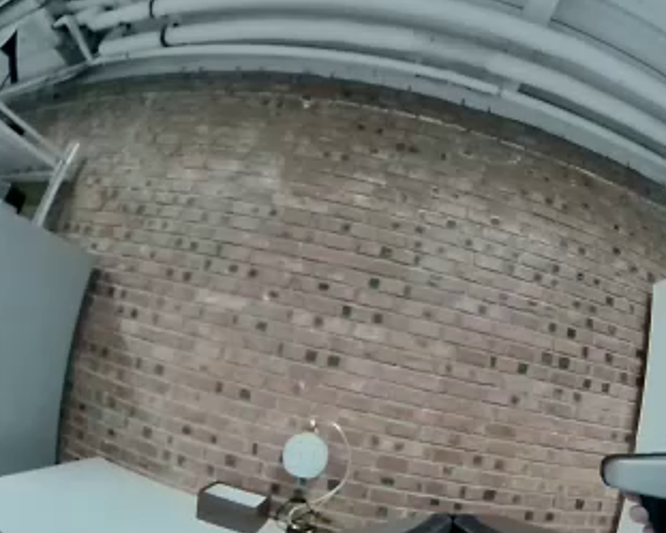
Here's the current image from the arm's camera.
distance camera to pixel (519, 390) - 971 millimetres.
pixel (491, 172) z distance from camera - 1321 millimetres.
viewer distance to pixel (178, 328) - 1329 millimetres.
depth of pixel (180, 435) - 1187 millimetres.
